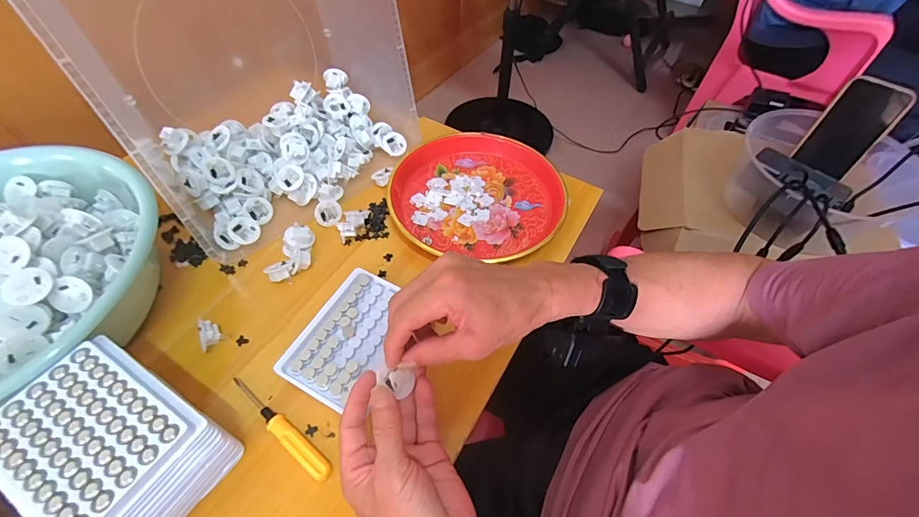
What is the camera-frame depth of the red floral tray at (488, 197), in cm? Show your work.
Edge pixels: (387, 197), (568, 197)
True span across the line of sight ≈ 23.7 cm
Span in the image = 568 - 387 = 181 px
Focal length ≈ 400 px
Distance = focal length * true span / span in the image = 400 * 23.7 / 181 = 52.4 cm
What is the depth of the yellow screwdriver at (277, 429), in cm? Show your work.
Edge pixels: (233, 379), (329, 476)
True span across the line of sight ≈ 12.1 cm
Span in the image = sqrt((329 - 233)^2 + (476 - 379)^2) = 136 px
Distance = focal length * true span / span in the image = 400 * 12.1 / 136 = 35.6 cm
